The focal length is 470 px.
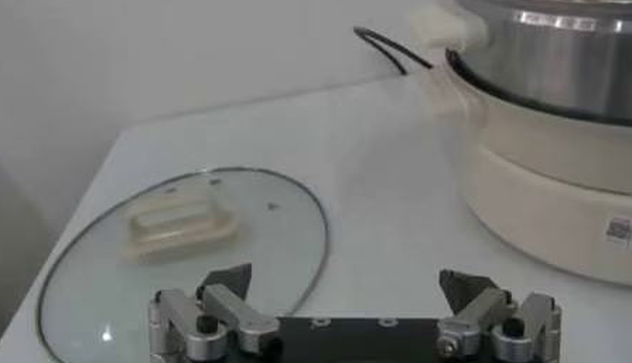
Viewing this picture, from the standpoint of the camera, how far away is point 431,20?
13.28 inches

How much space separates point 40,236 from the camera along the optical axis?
0.86 meters

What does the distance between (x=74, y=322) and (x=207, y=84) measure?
0.41 meters

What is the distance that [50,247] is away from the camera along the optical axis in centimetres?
88.1

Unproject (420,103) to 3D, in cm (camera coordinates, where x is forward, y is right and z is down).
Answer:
(64.4, 14.6, -10.9)

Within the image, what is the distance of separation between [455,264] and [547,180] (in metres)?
0.11

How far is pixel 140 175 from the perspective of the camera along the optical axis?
23.54 inches

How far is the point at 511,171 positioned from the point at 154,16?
20.79 inches

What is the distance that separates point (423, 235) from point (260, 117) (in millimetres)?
338

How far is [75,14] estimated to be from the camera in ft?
2.10

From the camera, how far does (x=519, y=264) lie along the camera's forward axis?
393 millimetres

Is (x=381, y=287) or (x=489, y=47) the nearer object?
(x=489, y=47)

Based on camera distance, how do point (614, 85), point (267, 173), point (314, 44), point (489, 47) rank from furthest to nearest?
1. point (314, 44)
2. point (267, 173)
3. point (489, 47)
4. point (614, 85)

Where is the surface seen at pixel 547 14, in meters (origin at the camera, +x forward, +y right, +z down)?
(0.268, 0.137, -0.098)

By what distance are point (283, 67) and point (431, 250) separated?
40.1 cm

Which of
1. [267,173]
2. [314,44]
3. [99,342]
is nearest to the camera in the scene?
[99,342]

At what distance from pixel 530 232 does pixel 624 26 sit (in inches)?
6.94

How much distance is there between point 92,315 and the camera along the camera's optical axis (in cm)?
41.1

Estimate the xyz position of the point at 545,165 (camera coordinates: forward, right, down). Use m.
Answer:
(0.333, 0.166, -0.011)

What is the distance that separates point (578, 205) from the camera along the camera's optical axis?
0.33m

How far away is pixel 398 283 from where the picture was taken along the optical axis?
1.306 ft

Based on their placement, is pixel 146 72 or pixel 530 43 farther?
pixel 146 72

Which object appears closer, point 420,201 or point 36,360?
point 36,360
